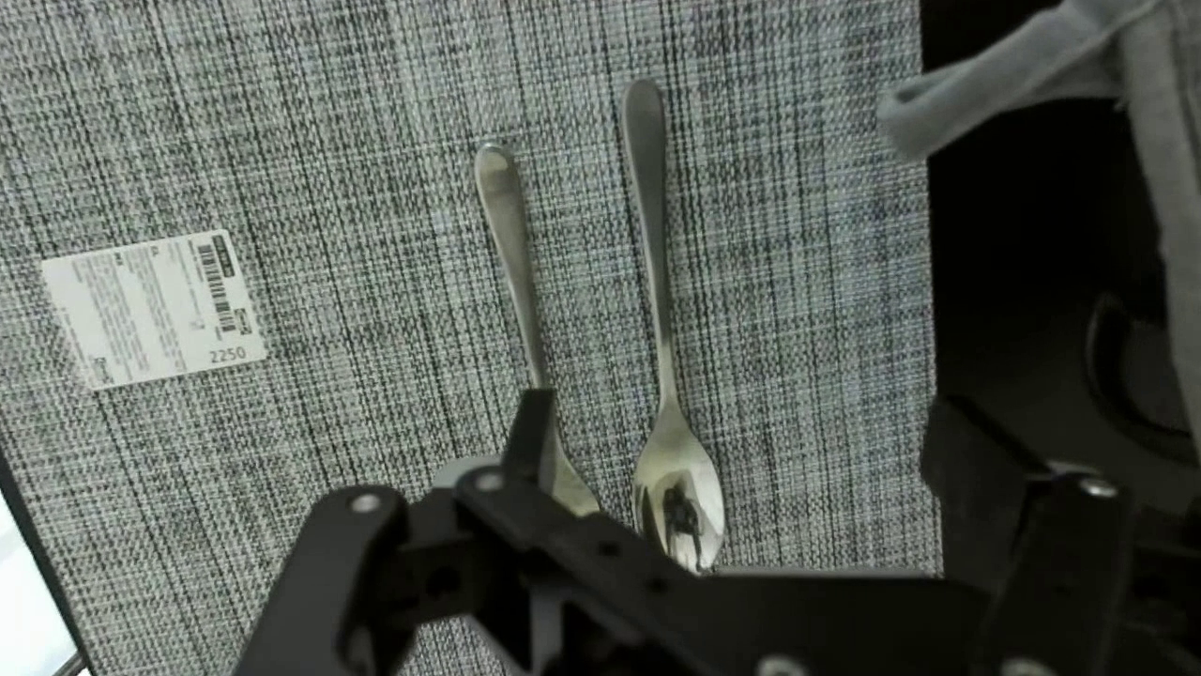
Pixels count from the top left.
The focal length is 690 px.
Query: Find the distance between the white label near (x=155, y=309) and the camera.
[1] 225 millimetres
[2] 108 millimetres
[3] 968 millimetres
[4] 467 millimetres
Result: [1]
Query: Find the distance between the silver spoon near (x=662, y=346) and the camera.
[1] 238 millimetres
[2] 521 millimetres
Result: [1]
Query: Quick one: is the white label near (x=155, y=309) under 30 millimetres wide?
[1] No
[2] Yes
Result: [1]
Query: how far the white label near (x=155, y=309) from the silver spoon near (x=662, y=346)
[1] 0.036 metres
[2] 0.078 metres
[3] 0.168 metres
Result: [3]
